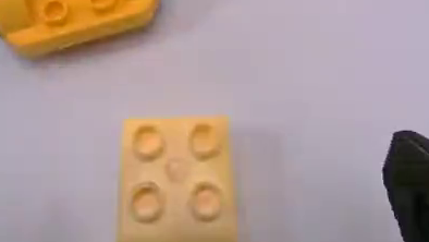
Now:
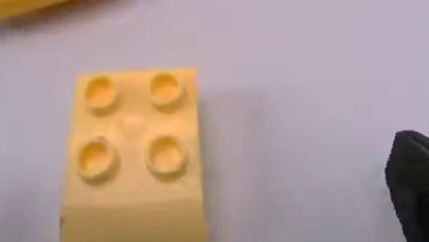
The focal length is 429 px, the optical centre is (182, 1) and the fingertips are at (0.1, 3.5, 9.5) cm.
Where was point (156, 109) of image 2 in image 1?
[196, 156]
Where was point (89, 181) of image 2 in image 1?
[141, 220]
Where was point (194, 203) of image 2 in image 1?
out of view
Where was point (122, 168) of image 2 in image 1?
[168, 209]
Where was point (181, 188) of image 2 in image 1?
[219, 227]
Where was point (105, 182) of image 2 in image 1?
[154, 221]
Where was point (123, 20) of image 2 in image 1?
[156, 54]
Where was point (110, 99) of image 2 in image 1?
[156, 146]
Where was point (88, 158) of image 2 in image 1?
[139, 200]
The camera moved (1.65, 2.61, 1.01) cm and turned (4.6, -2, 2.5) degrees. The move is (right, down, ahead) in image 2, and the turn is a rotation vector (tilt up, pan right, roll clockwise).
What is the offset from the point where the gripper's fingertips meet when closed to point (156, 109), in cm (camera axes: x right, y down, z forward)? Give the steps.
Match in image 1: (196, 156)
Lens distortion: small
Corrected for the turn = (196, 156) rotated by (-4.6, 2, -2.5) degrees = (219, 195)
Shift in y = 195 - 109 = 86 px
Pixels from centre = 195 - 1 = 194 px
Depth = (focal length * move down - pixels from centre * move ahead) / shift = (429 * 2.61 - 194 * 1.01) / 86 = (1119.69 - 195.94) / 86 = 923.75 / 86 = 10.7 cm
Right of the camera = (x - centre x) * depth / focal length = (156 - 182) * 10.7 / 429 = -0.6 cm
Down from the camera = (y - centre y) * depth / focal length = (109 - 1) * 10.7 / 429 = 2.7 cm
Offset = (right, down, depth) - fingertips = (-0.6, 2.7, 10.7) - (0.1, 3.5, 9.5) = (-0.7, -0.8, 1.2) cm
If I closed now, would that point be between the fingertips? maybe
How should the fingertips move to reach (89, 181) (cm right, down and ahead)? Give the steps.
Match in image 1: (141, 220)
Lens distortion: small
Corrected for the turn = (141, 220) rotated by (-4.6, 2, -2.5) degrees = (165, 266)
Shift in y = 266 - 181 = 85 px
Pixels from centre = 266 - 1 = 265 px
Depth = (focal length * move down - pixels from centre * move ahead) / shift = (429 * 2.61 - 265 * 1.01) / 85 = (1119.69 - 267.65) / 85 = 852.04 / 85 = 10.0 cm
Right of the camera = (x - centre x) * depth / focal length = (89 - 182) * 10.0 / 429 = -2.2 cm
Down from the camera = (y - centre y) * depth / focal length = (181 - 1) * 10.0 / 429 = 4.2 cm
Offset = (right, down, depth) - fingertips = (-2.2, 4.2, 10.0) - (0.1, 3.5, 9.5) = (-2.3, 0.7, 0.5) cm
If I closed now, would that point be between the fingertips? maybe
